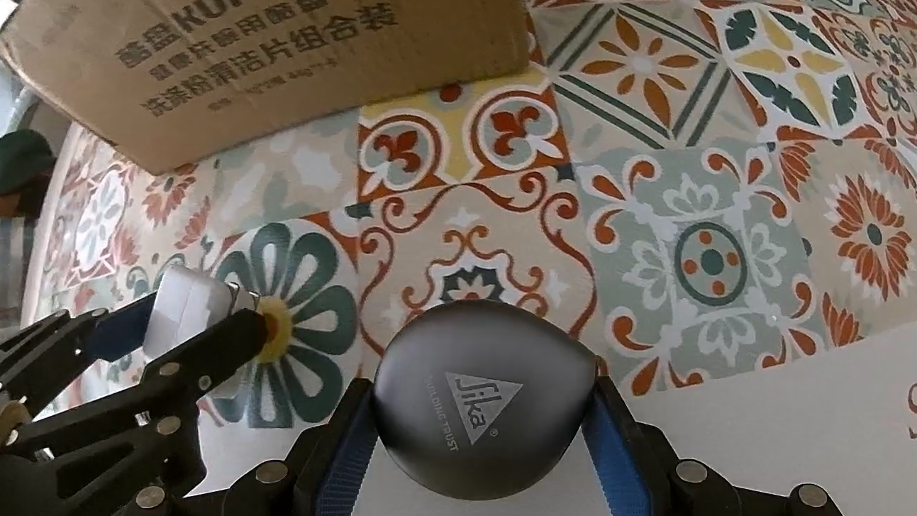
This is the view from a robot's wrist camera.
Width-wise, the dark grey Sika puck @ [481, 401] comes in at 5.2 cm.
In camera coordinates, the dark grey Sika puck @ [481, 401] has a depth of 10.2 cm.
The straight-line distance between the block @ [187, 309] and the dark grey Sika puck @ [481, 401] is 11.4 cm.
